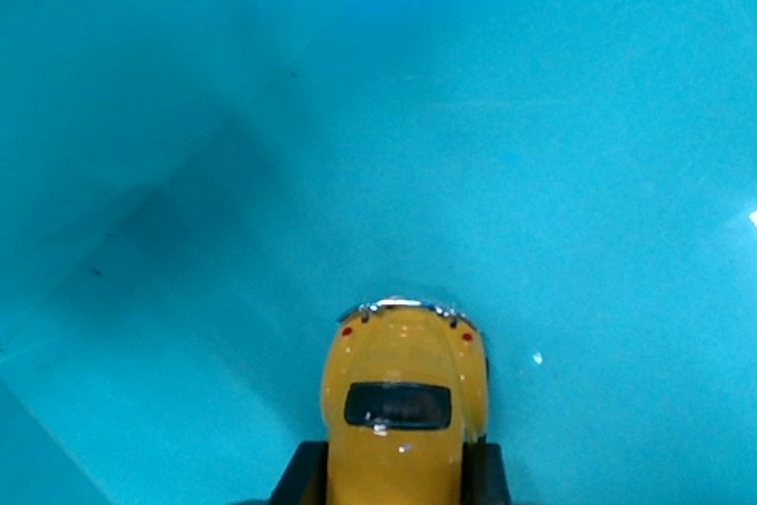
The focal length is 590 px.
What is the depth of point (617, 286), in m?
0.167
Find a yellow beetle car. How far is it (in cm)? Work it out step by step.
Position in the image: (404, 383)
Opposite edges: (328, 462), (463, 464)
Size in pixels = √((463 − 328)² + (464 − 462)²) = 135 px
True size ≈ 3.3 cm
Depth = focal length × true size ÷ size in pixels = 590 × 3.3 ÷ 135 = 14.4 cm
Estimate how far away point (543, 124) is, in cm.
16.0
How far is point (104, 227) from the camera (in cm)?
18.1
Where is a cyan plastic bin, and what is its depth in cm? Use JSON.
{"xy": [245, 115], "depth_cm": 17.0}
